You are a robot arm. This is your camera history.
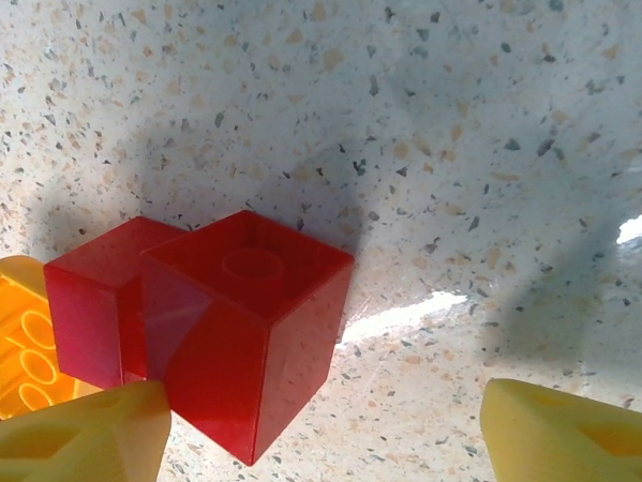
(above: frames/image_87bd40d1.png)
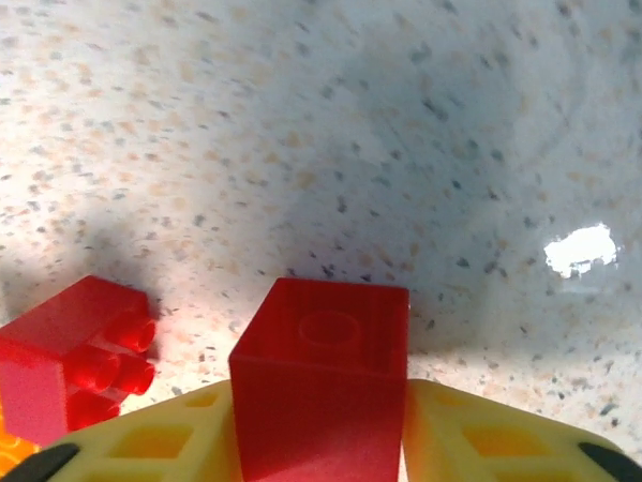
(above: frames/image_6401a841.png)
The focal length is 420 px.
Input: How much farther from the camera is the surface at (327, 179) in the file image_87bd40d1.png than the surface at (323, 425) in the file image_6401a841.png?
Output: 0.8 inches.
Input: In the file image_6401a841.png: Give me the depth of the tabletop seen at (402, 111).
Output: 3.3 inches.
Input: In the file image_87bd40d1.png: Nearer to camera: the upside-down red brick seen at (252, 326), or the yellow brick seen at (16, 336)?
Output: The upside-down red brick.
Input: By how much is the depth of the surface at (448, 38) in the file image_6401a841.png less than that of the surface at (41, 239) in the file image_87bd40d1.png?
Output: 2.1 inches.
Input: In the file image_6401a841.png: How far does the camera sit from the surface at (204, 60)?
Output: 3.5 inches.
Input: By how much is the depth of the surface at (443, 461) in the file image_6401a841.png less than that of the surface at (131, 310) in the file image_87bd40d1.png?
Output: 1.1 inches.
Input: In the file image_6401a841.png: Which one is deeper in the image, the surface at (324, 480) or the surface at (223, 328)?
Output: The surface at (223, 328).
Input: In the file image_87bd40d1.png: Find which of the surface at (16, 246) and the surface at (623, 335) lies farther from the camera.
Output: The surface at (16, 246).
